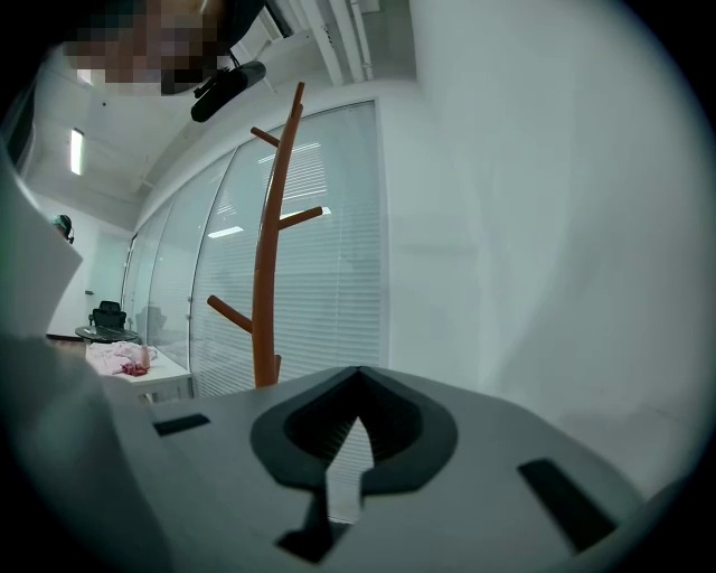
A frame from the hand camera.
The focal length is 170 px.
Q: Distance of the point at (396,217) from the lens?
A: About 17.5 in
Q: Depth to the point at (335,284), please.
A: About 17.9 in
Q: The point at (346,171) is how far from the point at (335,284)?
A: About 15.4 in
Q: Report the depth value at the point at (346,171).
A: About 20.2 in
